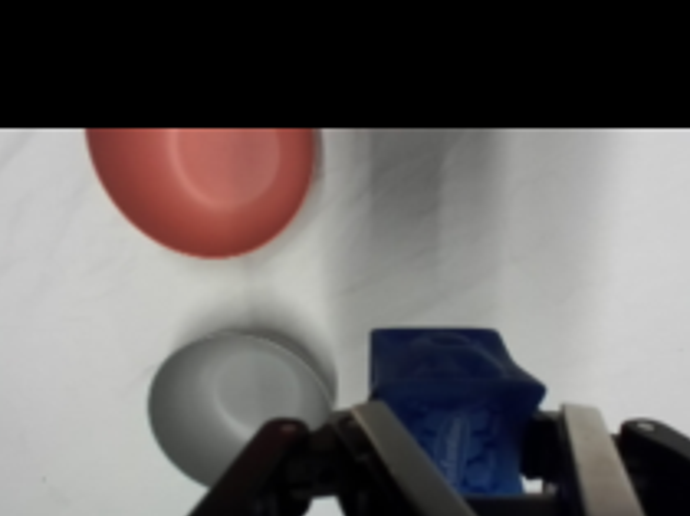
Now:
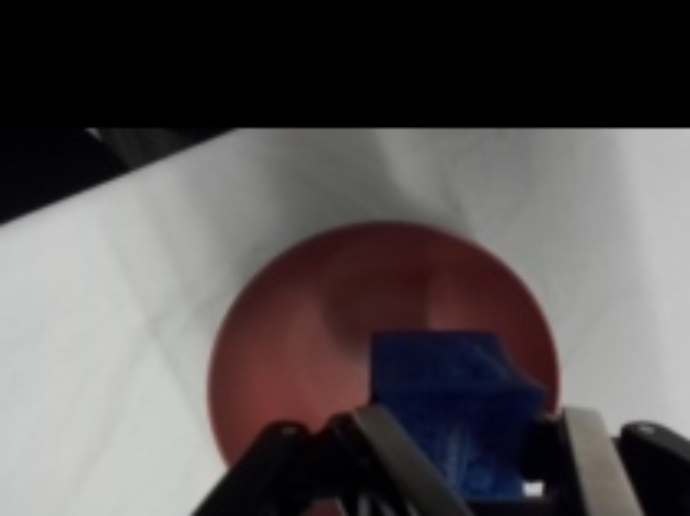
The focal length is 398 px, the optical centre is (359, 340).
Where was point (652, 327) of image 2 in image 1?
[423, 189]
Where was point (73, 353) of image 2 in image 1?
out of view
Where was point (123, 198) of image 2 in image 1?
out of view
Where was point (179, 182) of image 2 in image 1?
out of view
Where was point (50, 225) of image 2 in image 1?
out of view
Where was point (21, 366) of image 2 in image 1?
out of view
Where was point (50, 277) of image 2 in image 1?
out of view
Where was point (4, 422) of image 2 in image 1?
out of view
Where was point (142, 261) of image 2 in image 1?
out of view
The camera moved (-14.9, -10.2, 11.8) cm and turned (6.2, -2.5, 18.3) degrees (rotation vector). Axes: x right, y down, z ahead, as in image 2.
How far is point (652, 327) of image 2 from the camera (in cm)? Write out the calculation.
Match in image 1: (423, 189)
Lens distortion: small
Corrected for the turn = (423, 189) rotated by (-6.2, 2.5, -18.3) degrees = (395, 221)
Parallax in x = 395 - 652 = -257 px
Pixels from centre = 395 - 359 = 36 px
Depth = (focal length · move right - pixels from centre · move ahead) / parallax = (398 · (-14.9) - 36 · 11.8) / (-257) = (-5930.2 - 424.8) / (-257) = -6355 / (-257) = 24.7 cm
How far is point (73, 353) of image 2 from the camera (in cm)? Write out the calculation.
Match in image 1: out of view, so can't triangulate
Estimated depth ≈ 24.3 cm
